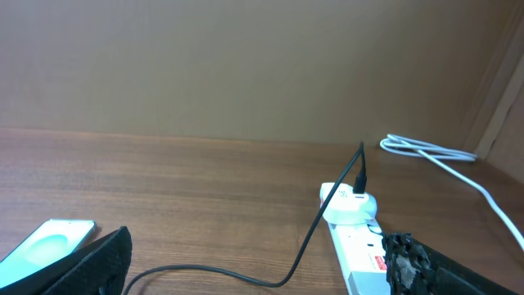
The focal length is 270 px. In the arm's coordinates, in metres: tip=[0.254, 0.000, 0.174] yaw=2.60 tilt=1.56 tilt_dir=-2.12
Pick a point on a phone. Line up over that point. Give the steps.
Phone: at (60, 234)
Spot straight below the gripper: below the image
Offset right in the image ≈ -0.233 m
Offset up in the image ≈ 0.175 m
Image right, in the arm's axes = (cos(yaw), sin(yaw)) = (cos(2.60), sin(2.60)) = (-0.857, 0.516)
Image up, in the arm's axes = (-sin(yaw), cos(yaw)) = (-0.516, -0.857)
Move = offset right * image right + offset up * image up = -0.233 * (-0.857, 0.516) + 0.175 * (-0.516, -0.857) = (0.109, -0.270) m
Target = tip + move = (0.254, 0.000) + (0.109, -0.270) = (0.363, -0.270) m
Distance to move = sqrt(0.109^2 + (-0.270)^2) = 0.291 m
Lined up before the move (within 0.02 m)? 0.291 >= 0.02, so no
